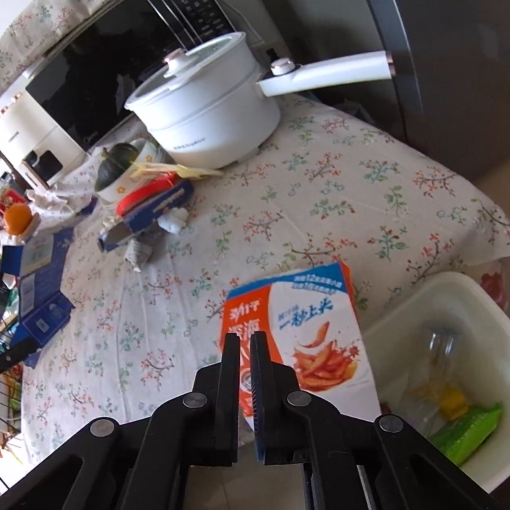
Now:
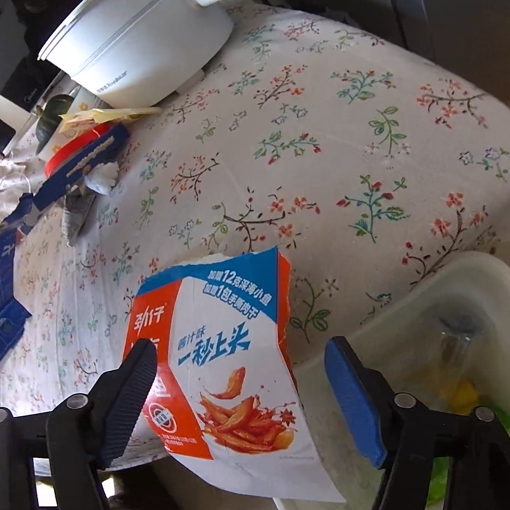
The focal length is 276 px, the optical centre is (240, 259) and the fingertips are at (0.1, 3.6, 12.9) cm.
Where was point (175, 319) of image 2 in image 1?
[271, 305]
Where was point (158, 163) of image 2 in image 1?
[229, 214]
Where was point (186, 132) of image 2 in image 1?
[251, 193]
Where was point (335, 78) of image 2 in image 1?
[362, 165]
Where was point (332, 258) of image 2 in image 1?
[366, 271]
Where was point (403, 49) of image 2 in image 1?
[406, 144]
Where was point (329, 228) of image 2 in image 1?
[363, 255]
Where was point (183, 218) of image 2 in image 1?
[258, 251]
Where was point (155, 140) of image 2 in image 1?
[222, 196]
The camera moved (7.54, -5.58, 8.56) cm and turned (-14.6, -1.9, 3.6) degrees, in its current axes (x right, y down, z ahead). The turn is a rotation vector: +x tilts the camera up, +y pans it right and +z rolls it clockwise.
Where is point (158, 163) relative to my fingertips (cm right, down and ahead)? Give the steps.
In image 1: (229, 214)
Lens distortion: too large to triangulate
Depth by eye ~ 26.3 cm
Right of the camera ~ -8.4 cm
Down from the camera ~ -9.8 cm
From the fingertips = (right, down, depth) - fingertips = (-8.4, -9.8, 26.3) - (0.1, 3.6, 12.9) = (-8.5, -13.4, 13.4) cm
Between the fingers? no
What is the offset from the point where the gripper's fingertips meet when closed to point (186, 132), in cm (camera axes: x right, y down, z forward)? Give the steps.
In image 1: (251, 193)
Lens distortion: too large to triangulate
Depth by eye ~ 25.4 cm
Right of the camera ~ -5.5 cm
Down from the camera ~ -12.8 cm
From the fingertips = (right, down, depth) - fingertips = (-5.5, -12.8, 25.4) - (0.1, 3.6, 12.9) = (-5.6, -16.4, 12.5) cm
Between the fingers? no
